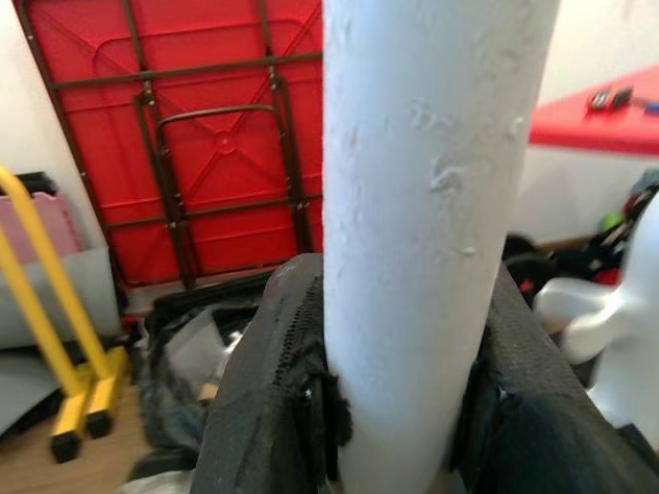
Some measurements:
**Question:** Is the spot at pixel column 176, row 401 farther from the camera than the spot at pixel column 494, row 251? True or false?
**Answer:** True

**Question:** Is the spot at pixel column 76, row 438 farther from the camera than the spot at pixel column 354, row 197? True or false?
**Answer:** True

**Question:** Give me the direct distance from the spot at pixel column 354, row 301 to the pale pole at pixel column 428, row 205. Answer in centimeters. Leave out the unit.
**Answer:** 1.7

